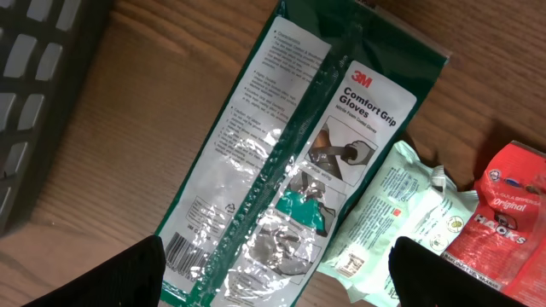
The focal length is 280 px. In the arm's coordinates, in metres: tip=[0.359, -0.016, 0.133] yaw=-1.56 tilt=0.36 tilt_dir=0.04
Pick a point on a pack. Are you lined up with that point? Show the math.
Pack: at (336, 79)
Going straight down, the gripper lands at: (275, 180)
Gap right in the picture ≈ 0.045 m
Gap up in the picture ≈ 0.079 m
Picture right, in the arm's axes = (cos(yaw), sin(yaw)) = (cos(-1.56), sin(-1.56)) = (0.011, -1.000)
Picture up, in the arm's axes = (-sin(yaw), cos(yaw)) = (1.000, 0.011)
Move = gap right · picture right + gap up · picture up = 0.045 · (0.011, -1.000) + 0.079 · (1.000, 0.011) = (0.079, -0.044) m
Goal = tip + move = (0.359, -0.016) + (0.079, -0.044) = (0.438, -0.060) m
Distance to move = √(0.079² + (-0.044)²) = 0.090 m
Lined up (within 0.02 m)? 0.090 ≥ 0.02, so no
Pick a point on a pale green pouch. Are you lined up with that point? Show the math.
Pale green pouch: at (412, 205)
Going straight down, the gripper lands at: (275, 180)
Gap right in the picture ≈ 0.106 m
Gap up in the picture ≈ -0.017 m
Picture right, in the arm's axes = (cos(yaw), sin(yaw)) = (cos(-1.56), sin(-1.56)) = (0.011, -1.000)
Picture up, in the arm's axes = (-sin(yaw), cos(yaw)) = (1.000, 0.011)
Move = gap right · picture right + gap up · picture up = 0.106 · (0.011, -1.000) + (-0.017) · (1.000, 0.011) = (-0.016, -0.106) m
Goal = tip + move = (0.359, -0.016) + (-0.016, -0.106) = (0.343, -0.122) m
Distance to move = √((-0.016)² + (-0.106)²) = 0.107 m
Lined up (within 0.02 m)? 0.107 ≥ 0.02, so no
